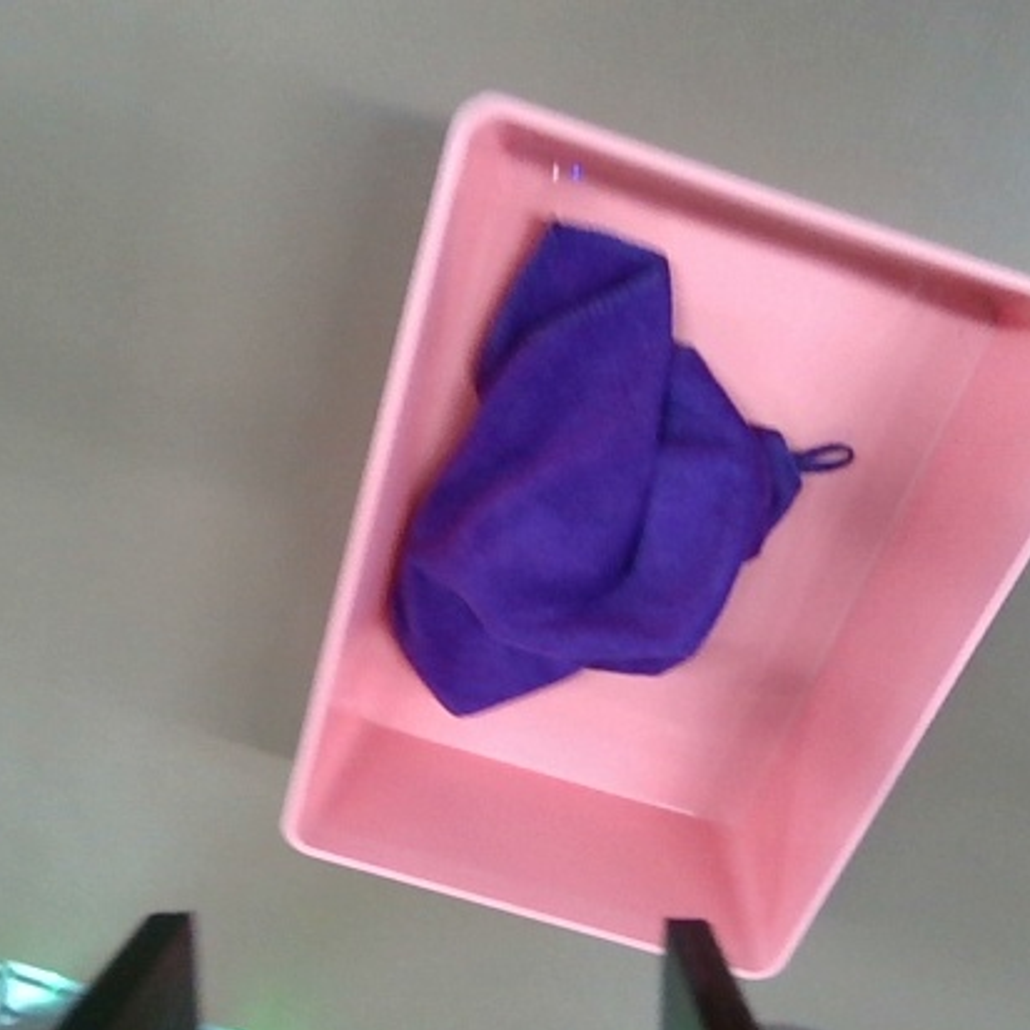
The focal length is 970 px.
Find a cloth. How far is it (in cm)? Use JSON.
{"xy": [582, 537], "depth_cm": 43.6}
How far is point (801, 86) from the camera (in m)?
0.380
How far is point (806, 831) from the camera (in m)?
0.467
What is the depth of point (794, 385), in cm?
43.3
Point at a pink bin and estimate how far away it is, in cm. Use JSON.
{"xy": [609, 804], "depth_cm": 52.9}
